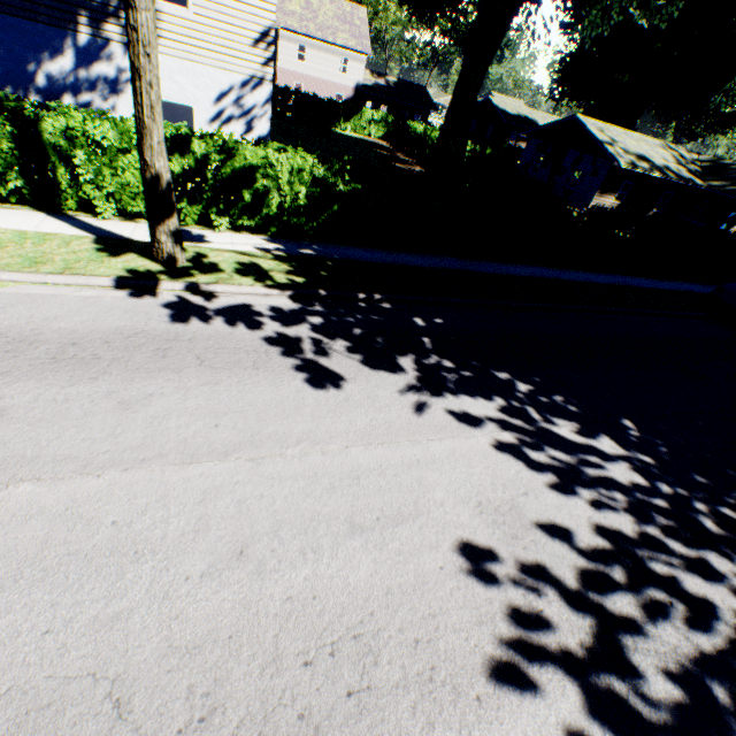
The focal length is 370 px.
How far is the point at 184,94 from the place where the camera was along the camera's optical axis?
1052 cm

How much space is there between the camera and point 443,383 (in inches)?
273

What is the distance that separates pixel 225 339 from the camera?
21.5 ft

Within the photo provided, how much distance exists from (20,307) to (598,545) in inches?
372

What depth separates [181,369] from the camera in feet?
18.8

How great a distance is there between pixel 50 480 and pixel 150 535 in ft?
4.34

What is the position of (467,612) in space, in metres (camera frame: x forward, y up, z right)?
(3.86, -2.56, 1.04)

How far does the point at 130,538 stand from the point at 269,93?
1241 centimetres

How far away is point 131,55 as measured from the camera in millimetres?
5906

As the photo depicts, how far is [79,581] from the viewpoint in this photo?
3334 millimetres

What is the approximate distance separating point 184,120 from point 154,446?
20.6 metres

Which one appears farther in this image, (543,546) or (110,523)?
(543,546)

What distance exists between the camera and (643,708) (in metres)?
3.51

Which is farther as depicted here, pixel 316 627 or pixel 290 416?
pixel 290 416

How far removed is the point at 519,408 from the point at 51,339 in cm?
783

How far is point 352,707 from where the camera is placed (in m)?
3.07

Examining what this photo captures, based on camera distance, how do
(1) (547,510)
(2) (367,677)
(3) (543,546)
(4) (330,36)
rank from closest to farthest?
1. (2) (367,677)
2. (3) (543,546)
3. (1) (547,510)
4. (4) (330,36)

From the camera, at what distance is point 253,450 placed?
15.9ft

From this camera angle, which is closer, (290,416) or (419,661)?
(419,661)

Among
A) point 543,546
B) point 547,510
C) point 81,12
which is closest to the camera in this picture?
point 543,546

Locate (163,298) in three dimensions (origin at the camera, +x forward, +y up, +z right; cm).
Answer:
(716, 135, -397)

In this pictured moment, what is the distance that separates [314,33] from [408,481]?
177ft

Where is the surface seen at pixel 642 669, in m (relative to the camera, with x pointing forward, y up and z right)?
(3.77, -3.09, 2.81)
